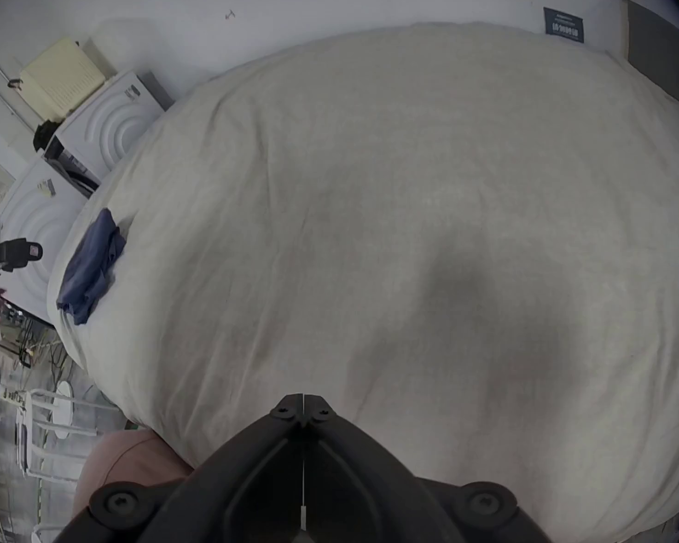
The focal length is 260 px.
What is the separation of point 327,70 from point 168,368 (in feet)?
1.965

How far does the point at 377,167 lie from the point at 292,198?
9.6cm

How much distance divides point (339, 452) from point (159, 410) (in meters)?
0.240

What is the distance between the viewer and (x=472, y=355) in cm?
16.0

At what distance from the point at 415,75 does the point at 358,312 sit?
40.5 cm

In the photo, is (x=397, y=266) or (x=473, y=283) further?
(x=397, y=266)

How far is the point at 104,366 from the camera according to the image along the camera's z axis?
25.0 cm

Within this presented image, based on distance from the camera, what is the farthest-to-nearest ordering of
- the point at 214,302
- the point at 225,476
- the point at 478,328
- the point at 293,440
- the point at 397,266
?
the point at 214,302
the point at 397,266
the point at 478,328
the point at 293,440
the point at 225,476

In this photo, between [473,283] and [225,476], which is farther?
[473,283]

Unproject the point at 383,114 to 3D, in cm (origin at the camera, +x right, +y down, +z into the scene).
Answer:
(6.3, -20.5, 30.4)

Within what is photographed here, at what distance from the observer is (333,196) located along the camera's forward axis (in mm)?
255

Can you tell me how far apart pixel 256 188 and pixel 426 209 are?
19.8 cm

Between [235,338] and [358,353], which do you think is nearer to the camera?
[358,353]

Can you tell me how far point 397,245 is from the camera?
21.2 centimetres

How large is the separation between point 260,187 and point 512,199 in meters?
0.271

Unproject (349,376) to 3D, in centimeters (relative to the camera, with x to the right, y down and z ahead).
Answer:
(0.8, 7.4, 17.6)

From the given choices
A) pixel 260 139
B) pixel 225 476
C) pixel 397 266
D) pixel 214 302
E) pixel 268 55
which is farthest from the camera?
pixel 268 55

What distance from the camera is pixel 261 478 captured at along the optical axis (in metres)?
0.056

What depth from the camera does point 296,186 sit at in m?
0.277

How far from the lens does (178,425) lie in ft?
0.618

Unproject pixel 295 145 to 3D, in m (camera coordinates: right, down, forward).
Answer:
(-0.054, -0.168, 0.319)

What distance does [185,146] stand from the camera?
470mm

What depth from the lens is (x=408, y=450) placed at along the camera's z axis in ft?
0.467
